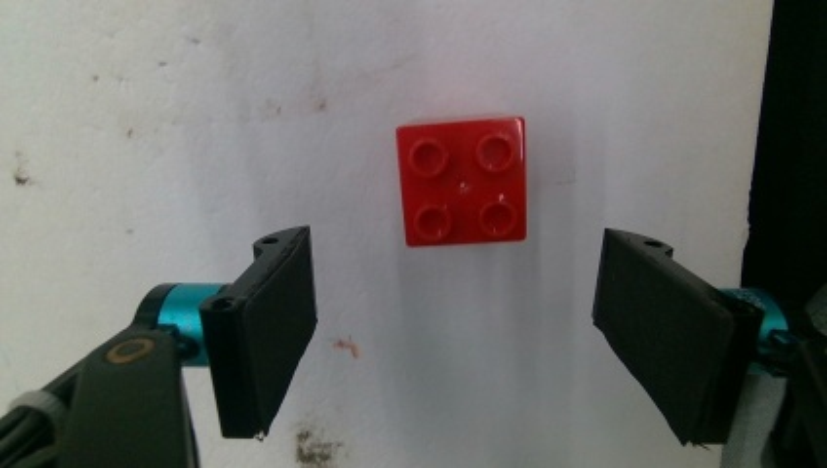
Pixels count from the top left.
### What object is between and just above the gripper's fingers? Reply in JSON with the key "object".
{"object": "toy brick"}

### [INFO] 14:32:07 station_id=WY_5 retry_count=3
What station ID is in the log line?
The station ID is WY_5.

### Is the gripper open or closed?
It is open.

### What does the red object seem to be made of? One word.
Plastic

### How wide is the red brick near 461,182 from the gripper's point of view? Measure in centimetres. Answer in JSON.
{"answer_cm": 3.1}

